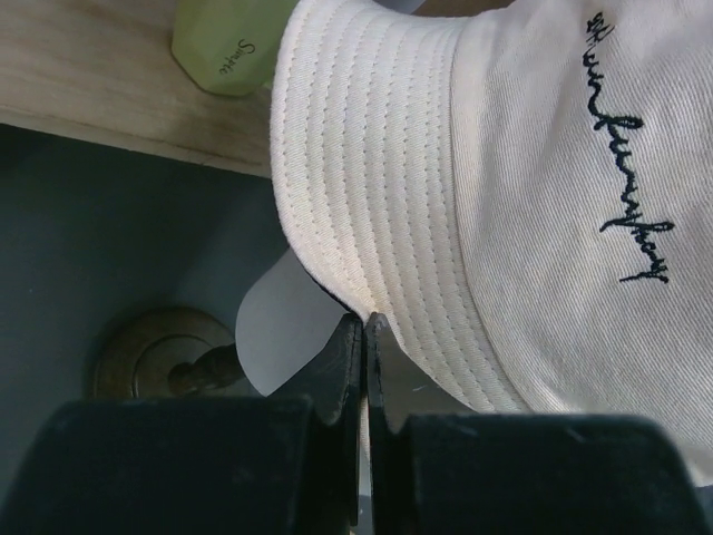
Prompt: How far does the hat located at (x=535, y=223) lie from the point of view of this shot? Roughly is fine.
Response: 0.13 meters

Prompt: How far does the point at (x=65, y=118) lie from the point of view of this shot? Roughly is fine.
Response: 0.24 meters

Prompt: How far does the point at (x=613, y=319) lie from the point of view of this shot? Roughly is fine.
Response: 0.12 meters

